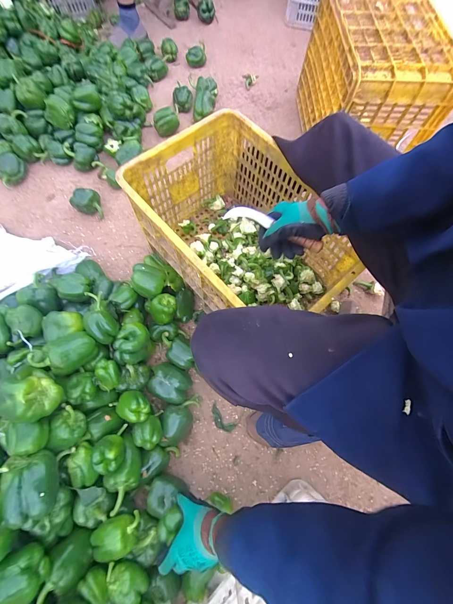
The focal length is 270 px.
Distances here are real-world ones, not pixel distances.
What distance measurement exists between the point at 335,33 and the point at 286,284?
2.375ft

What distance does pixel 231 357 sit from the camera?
0.357m

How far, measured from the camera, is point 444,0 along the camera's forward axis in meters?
1.088

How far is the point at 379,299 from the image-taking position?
794 mm

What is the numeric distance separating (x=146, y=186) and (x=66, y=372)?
0.448 m

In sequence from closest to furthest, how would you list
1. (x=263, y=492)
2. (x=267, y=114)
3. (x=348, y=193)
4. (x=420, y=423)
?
1. (x=420, y=423)
2. (x=348, y=193)
3. (x=263, y=492)
4. (x=267, y=114)

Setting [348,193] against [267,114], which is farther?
[267,114]

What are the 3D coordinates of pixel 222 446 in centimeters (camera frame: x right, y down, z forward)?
(-1.1, 35.1, 64.6)

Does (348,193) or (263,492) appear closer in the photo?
(348,193)

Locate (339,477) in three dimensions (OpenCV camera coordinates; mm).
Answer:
(270, 420, 634)

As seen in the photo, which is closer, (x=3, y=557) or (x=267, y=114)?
(x=3, y=557)

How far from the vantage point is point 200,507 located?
0.432m

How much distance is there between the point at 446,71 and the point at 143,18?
1.374 meters

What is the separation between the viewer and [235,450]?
25.35 inches

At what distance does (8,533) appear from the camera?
16.29 inches

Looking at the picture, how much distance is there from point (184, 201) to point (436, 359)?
72.4 centimetres

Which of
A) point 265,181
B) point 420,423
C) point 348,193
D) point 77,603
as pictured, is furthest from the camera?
point 265,181

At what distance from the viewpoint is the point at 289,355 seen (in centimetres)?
34.7

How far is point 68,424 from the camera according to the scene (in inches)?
19.69

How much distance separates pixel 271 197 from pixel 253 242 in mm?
134

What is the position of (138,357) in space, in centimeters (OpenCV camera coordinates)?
(-19.0, 12.1, 57.8)

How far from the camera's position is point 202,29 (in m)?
1.246

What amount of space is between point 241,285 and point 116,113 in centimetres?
71.1
